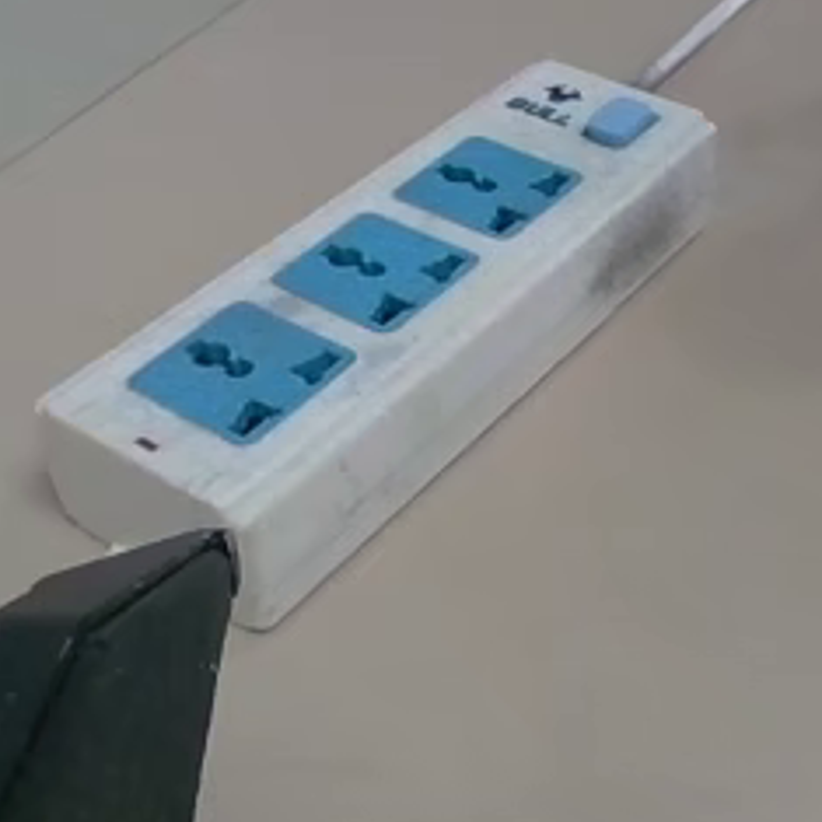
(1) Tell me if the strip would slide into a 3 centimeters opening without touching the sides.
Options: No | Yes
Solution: No
